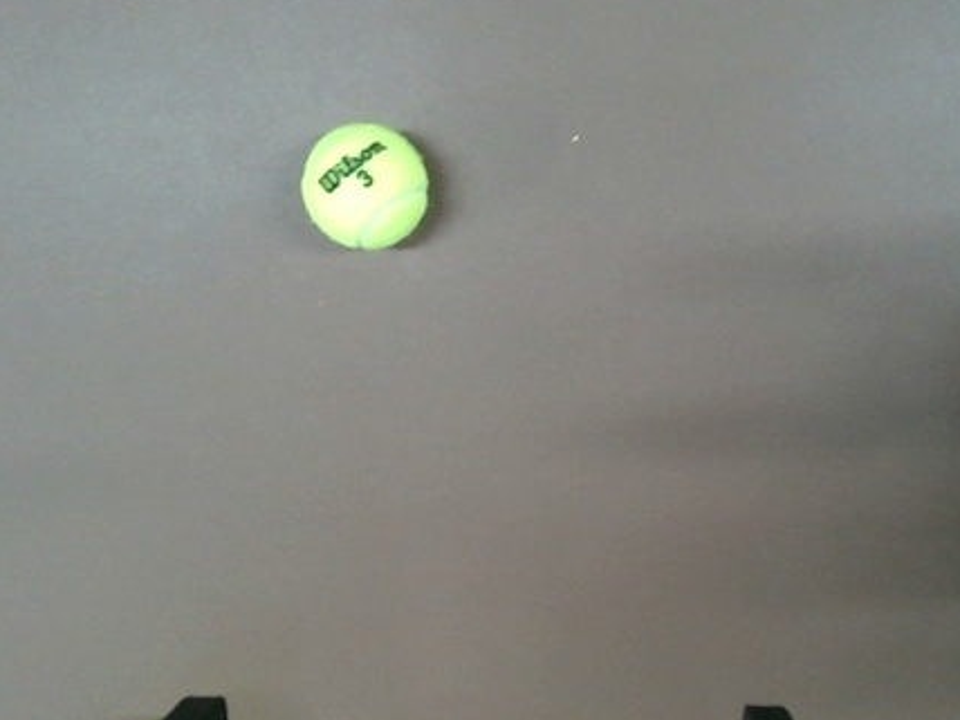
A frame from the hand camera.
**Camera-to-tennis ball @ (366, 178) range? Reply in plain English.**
46.0 centimetres, roughly.

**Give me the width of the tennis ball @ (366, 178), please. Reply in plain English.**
6.8 centimetres or so.

